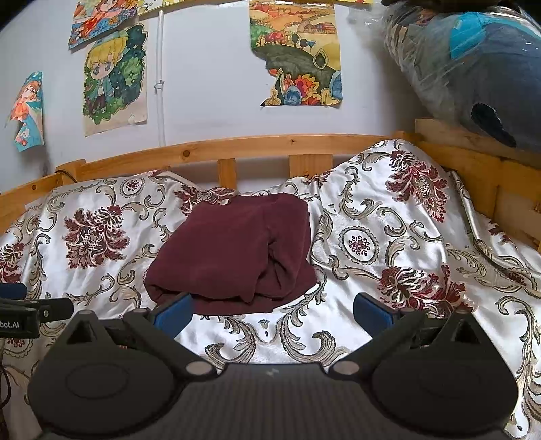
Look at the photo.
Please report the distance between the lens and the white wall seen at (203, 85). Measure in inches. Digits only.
23.6
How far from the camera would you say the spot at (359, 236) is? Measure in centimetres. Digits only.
41.6
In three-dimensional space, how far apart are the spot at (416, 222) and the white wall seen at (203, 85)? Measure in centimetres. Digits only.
64.0
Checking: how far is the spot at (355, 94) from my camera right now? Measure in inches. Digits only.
24.6
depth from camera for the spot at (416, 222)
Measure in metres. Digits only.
0.380
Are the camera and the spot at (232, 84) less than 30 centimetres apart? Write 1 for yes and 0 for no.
0
